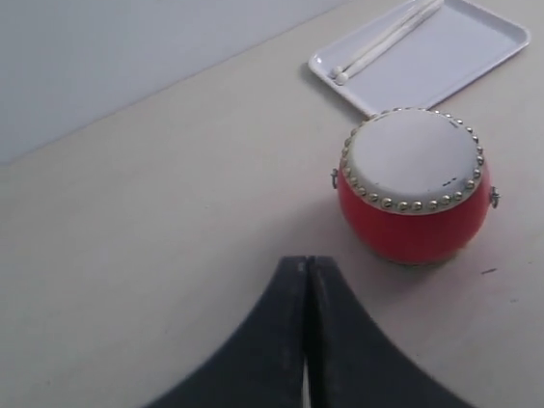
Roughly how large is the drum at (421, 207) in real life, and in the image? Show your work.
Real size ≈ 14.5 cm
Opposite edges: (389, 111), (440, 262)
Size in pixels = √((440 − 389)² + (262 − 111)²) = 159 px
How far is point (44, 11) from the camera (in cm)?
54.4
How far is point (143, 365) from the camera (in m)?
0.44
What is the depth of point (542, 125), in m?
0.54
